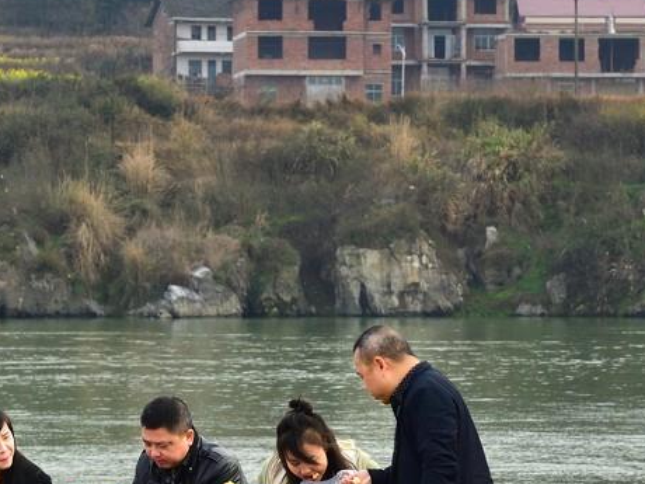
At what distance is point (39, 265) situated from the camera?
2169 inches

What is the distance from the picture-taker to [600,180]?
60098 mm

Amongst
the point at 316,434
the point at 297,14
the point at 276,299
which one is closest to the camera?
the point at 316,434

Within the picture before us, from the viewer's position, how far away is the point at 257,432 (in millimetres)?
24478

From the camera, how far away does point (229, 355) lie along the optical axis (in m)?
38.5

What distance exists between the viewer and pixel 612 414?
2789 cm

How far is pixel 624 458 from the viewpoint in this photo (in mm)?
22677

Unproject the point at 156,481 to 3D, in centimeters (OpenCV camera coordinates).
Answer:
(-64, 93, 790)

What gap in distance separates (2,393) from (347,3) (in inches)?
1644

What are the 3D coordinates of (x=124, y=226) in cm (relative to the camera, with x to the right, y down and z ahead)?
(-540, -42, 5609)

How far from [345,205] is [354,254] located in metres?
2.85

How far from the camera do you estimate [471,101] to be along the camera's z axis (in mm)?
64093

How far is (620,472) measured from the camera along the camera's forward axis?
2139 cm

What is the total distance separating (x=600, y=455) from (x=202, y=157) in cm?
3838

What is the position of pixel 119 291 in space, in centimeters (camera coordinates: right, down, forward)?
(-542, 131, 5496)

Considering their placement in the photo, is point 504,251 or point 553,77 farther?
point 553,77

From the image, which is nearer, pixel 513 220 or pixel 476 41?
pixel 513 220

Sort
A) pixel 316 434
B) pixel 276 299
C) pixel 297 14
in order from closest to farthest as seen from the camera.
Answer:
pixel 316 434 → pixel 276 299 → pixel 297 14

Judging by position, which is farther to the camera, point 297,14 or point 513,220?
point 297,14

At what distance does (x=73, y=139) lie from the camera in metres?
61.2

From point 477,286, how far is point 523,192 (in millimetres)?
3539

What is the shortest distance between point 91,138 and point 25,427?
119 feet

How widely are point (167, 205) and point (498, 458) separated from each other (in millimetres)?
36102
